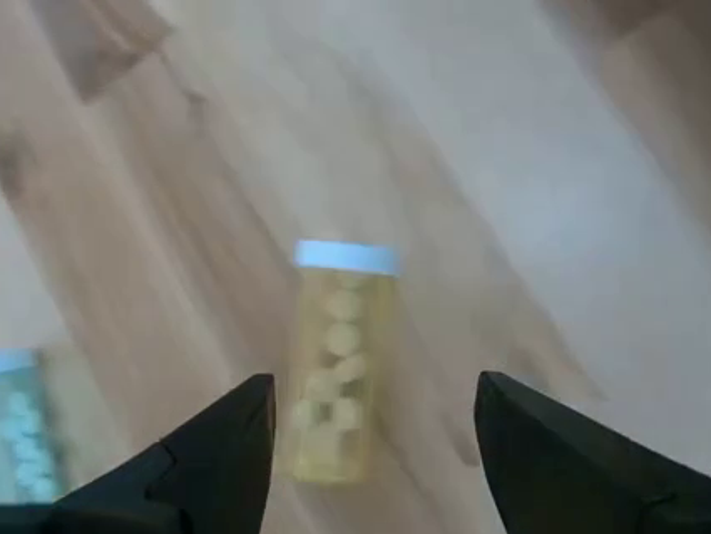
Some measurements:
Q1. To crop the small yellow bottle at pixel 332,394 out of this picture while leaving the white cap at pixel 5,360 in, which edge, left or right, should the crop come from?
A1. Right.

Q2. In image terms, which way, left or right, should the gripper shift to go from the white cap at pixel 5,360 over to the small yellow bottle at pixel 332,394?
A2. Right.

